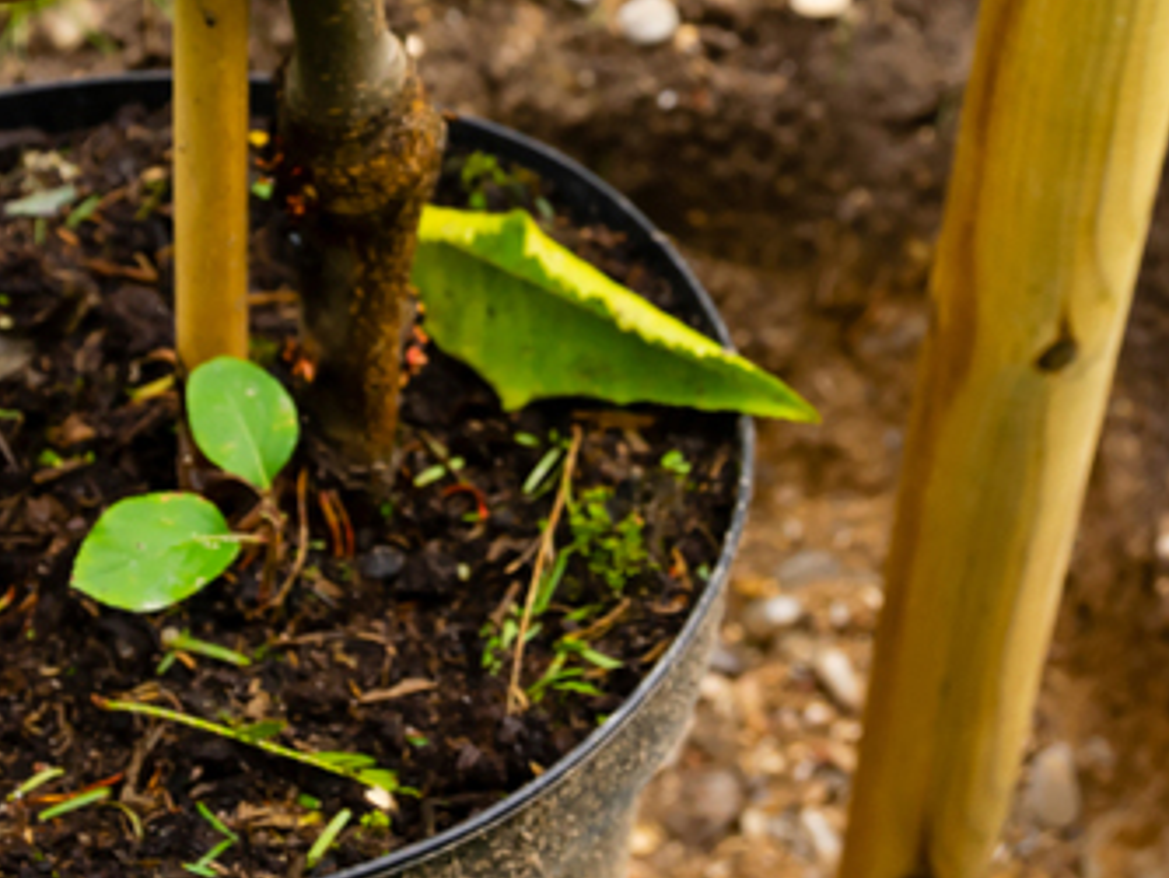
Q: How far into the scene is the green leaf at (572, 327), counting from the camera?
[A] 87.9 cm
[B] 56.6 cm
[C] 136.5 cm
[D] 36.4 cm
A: [B]
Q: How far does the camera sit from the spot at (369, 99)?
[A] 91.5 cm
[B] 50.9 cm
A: [B]
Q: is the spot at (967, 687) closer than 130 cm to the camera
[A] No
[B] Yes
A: [B]
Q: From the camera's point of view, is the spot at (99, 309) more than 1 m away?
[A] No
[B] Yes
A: [A]
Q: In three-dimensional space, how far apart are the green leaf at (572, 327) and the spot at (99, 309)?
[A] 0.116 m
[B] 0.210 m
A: [A]
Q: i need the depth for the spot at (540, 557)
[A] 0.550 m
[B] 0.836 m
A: [A]
